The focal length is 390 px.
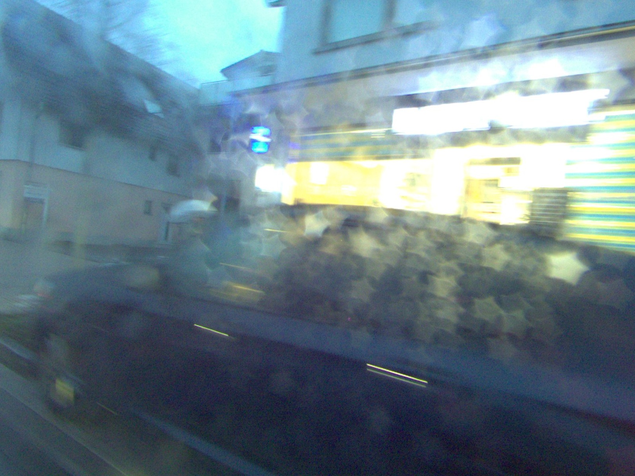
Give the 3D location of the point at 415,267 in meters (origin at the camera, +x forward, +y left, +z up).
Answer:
(1.72, -0.43, -0.13)

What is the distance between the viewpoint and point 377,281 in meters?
1.75

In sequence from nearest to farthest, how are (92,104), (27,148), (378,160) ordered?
(92,104)
(378,160)
(27,148)

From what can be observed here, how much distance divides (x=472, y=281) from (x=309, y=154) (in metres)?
6.08

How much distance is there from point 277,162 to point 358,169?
2.15 m

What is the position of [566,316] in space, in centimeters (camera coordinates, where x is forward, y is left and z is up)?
(144, -93, -28)

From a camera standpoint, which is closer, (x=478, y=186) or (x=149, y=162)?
(x=478, y=186)

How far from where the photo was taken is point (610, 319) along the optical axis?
52.2 inches

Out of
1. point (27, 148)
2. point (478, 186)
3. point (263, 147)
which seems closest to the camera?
point (263, 147)

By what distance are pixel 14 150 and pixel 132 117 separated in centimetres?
1324

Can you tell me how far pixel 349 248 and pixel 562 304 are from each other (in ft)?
3.00

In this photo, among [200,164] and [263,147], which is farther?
[200,164]

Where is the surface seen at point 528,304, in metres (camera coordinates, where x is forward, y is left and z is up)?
(1.48, -0.80, -0.24)

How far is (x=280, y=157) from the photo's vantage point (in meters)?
7.56

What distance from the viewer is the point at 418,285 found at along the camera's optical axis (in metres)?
1.66

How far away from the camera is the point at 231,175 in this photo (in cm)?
2030

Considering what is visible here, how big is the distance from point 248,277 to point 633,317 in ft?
6.79

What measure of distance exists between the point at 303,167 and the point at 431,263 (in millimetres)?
6217

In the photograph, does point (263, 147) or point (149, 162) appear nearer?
point (263, 147)

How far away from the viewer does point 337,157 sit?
701cm

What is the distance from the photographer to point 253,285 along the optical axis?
280cm

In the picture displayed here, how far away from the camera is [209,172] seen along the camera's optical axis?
21176mm

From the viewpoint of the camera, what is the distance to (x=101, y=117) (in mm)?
4773
